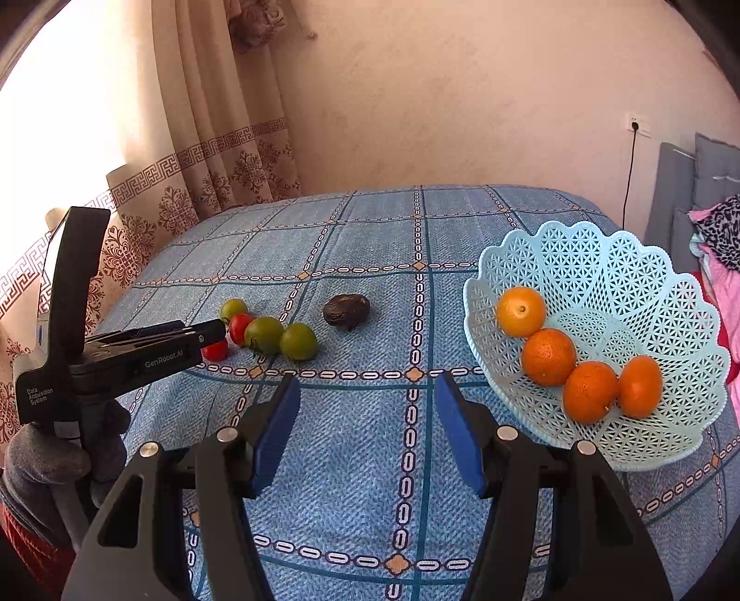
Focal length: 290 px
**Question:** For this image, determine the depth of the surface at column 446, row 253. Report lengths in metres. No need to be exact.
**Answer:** 0.30 m

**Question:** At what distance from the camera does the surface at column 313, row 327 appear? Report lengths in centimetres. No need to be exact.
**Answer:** 25 cm

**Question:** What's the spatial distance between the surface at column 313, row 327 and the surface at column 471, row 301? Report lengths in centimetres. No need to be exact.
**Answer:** 14 cm

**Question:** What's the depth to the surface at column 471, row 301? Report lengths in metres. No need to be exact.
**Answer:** 0.18 m

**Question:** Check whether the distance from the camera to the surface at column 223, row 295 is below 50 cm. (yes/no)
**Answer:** Yes

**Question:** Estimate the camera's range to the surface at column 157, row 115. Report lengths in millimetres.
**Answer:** 402 mm

